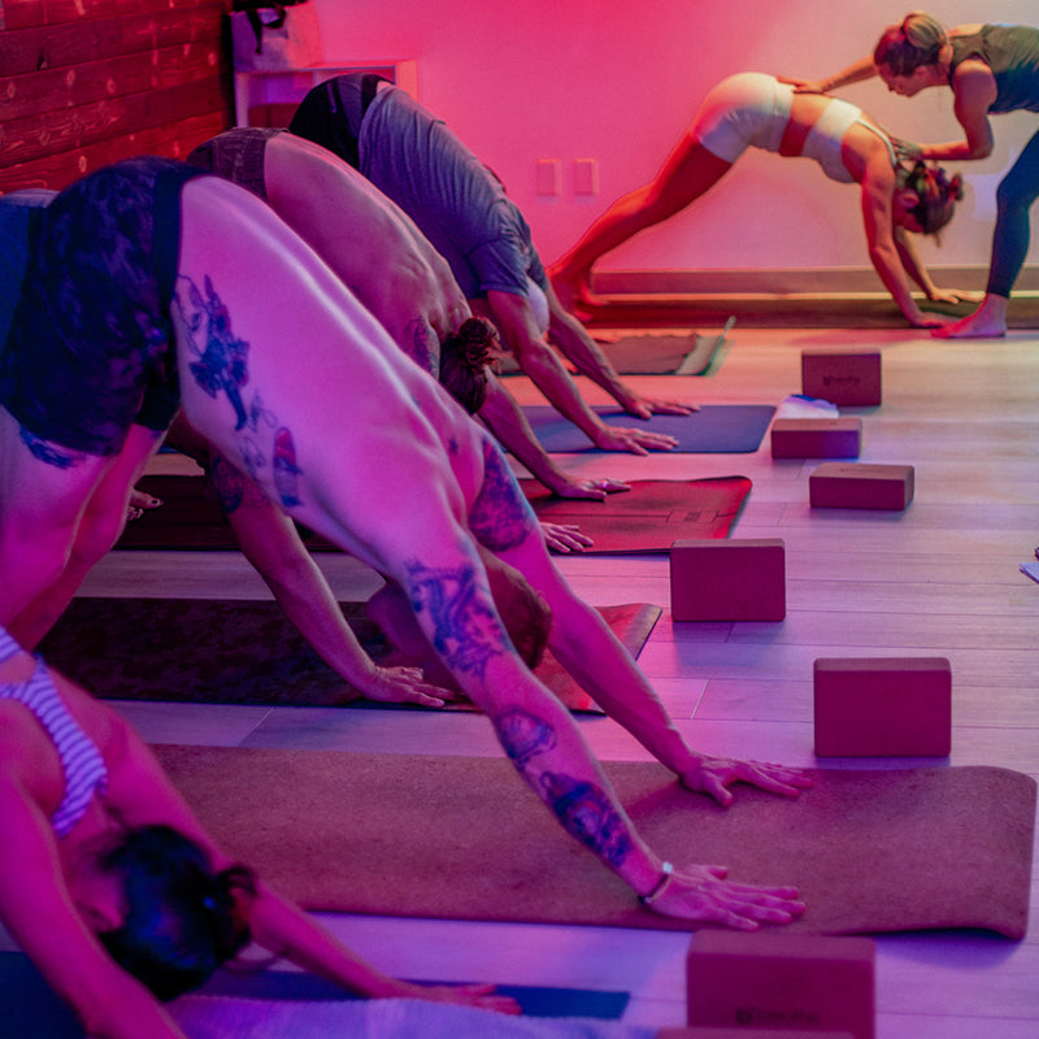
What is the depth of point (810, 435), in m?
4.61
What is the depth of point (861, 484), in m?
4.04
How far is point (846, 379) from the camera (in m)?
5.34
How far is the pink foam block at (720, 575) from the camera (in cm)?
320.9
